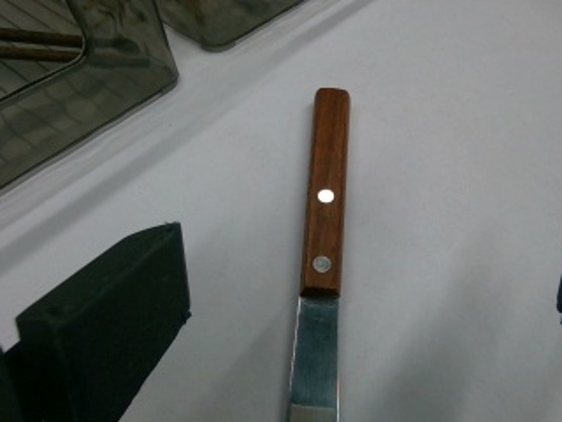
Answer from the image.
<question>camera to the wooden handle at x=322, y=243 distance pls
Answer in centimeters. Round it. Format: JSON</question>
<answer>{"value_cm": 13}</answer>
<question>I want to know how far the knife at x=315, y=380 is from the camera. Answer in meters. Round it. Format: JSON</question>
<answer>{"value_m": 0.11}</answer>
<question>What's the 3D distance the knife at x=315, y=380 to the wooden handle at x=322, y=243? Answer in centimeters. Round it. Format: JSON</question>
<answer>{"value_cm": 4}</answer>
